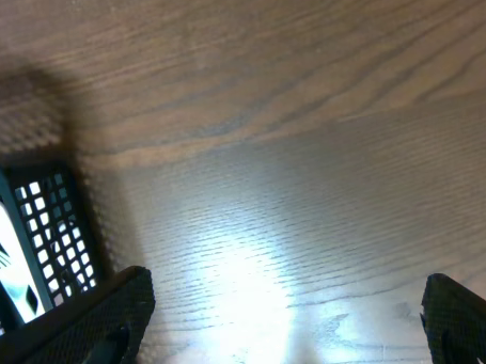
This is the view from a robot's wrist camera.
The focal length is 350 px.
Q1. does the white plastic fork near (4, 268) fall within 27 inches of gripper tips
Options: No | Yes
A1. Yes

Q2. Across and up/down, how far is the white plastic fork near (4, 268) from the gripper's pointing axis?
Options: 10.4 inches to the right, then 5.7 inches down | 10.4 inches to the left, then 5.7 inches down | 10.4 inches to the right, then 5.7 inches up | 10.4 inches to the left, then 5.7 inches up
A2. 10.4 inches to the left, then 5.7 inches down

